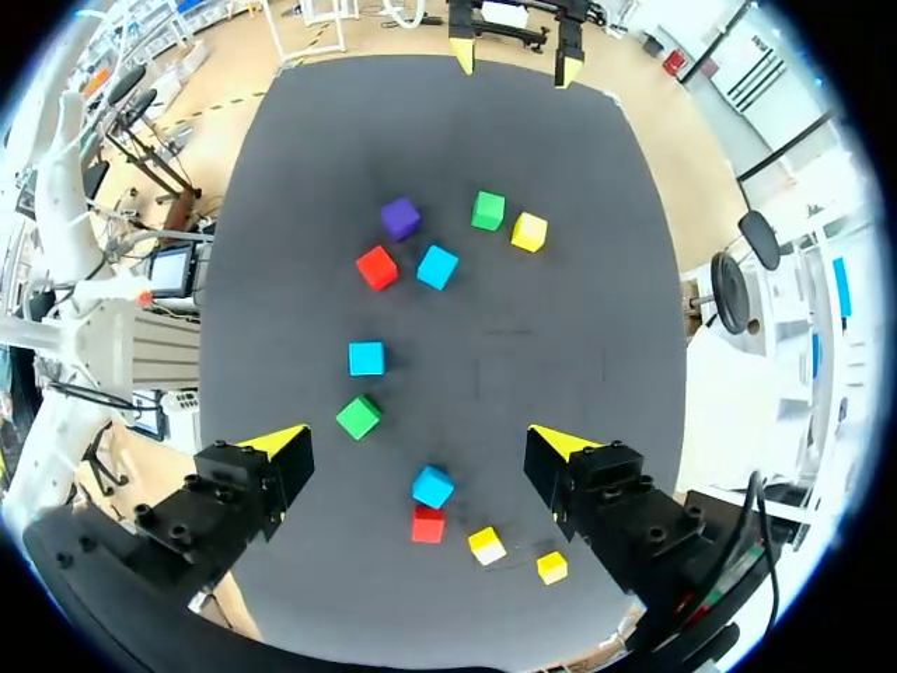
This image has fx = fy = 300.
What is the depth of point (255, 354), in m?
0.29
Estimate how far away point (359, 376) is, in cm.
29.5
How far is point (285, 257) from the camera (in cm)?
30.5
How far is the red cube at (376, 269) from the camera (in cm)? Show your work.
Physical size ≈ 3.3 cm
Edge pixels: (364, 278), (391, 259)
Size in the image = √((391 − 364)² + (278 − 259)²) = 33 px
Depth = focal length × physical size ÷ size in the image = 300 × 3.3 ÷ 33 = 30.0 cm
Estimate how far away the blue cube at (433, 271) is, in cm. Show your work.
Physical size ≈ 3.8 cm
Edge pixels: (427, 284), (445, 251)
Size in the image = √((445 − 427)² + (284 − 251)²) = 38 px
Depth = focal length × physical size ÷ size in the image = 300 × 3.8 ÷ 38 = 30.0 cm
